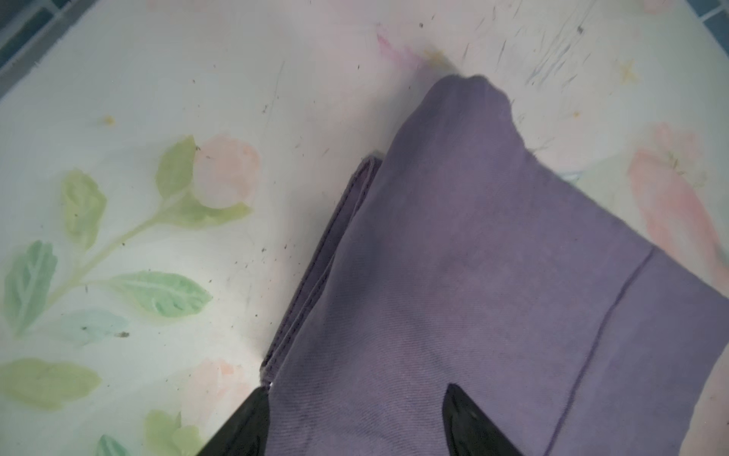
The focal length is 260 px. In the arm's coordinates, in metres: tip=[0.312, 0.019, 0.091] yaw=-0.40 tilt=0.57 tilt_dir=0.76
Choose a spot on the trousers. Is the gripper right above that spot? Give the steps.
Trousers: at (492, 276)
Spot straight below the gripper: (329, 323)
Gap right in the picture: about 0.097 m
Gap up in the picture: about 0.031 m
Picture right, in the arm's axes = (cos(yaw), sin(yaw)) = (cos(-0.40), sin(-0.40)) = (0.921, -0.389)
Picture up, in the arm's axes = (-sin(yaw), cos(yaw)) = (0.389, 0.921)
Move = gap right * picture right + gap up * picture up = 0.097 * (0.921, -0.389) + 0.031 * (0.389, 0.921) = (0.101, -0.009) m
Target = tip + move = (0.312, 0.019) + (0.101, -0.009) = (0.413, 0.010) m
Distance to move = sqrt(0.101^2 + (-0.009)^2) = 0.101 m
Lined up (within 0.02 m)? 0.101 >= 0.02, so no
